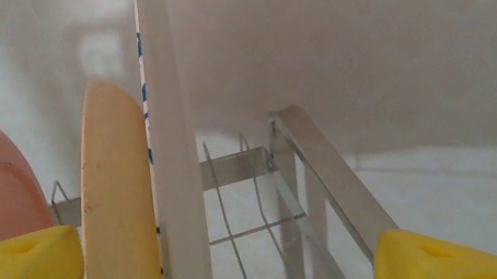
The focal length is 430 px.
In order to align with the orange plate at (x=117, y=222), should the arm translate left or right?
Left.
How far does the hand have to reach forward to get level with the orange plate at (x=117, y=222)?
Around 4.1 centimetres.
